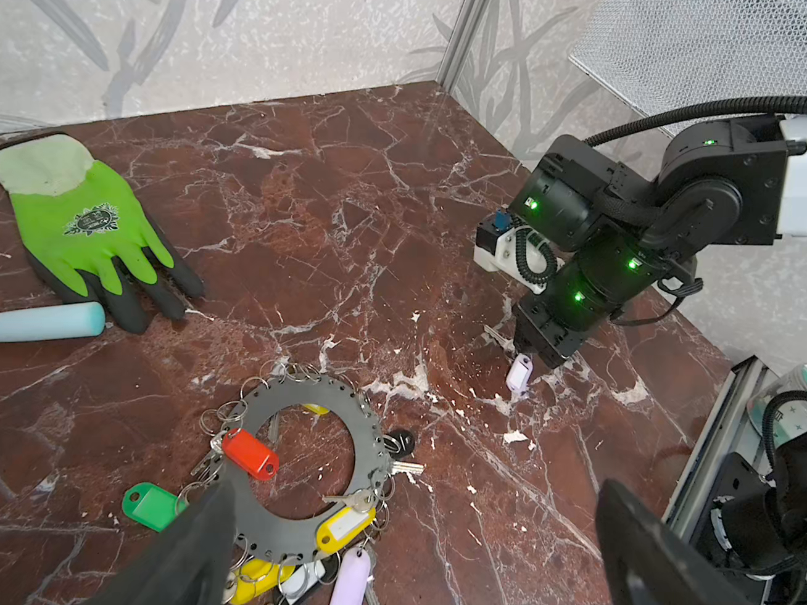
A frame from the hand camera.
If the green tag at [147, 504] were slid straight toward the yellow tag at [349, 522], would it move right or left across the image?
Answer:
right
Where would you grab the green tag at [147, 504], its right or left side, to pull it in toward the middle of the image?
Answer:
right
